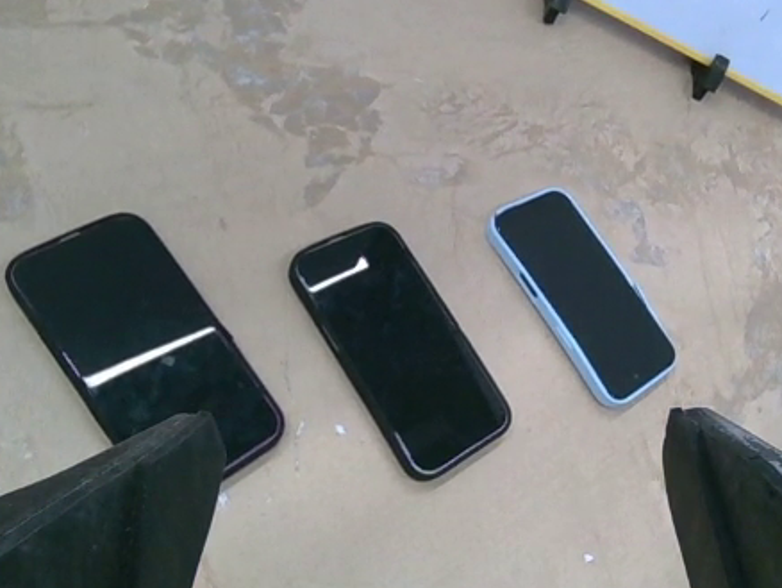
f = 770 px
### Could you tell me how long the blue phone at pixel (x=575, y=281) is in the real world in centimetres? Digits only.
15.2

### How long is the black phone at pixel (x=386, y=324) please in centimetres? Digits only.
15.0

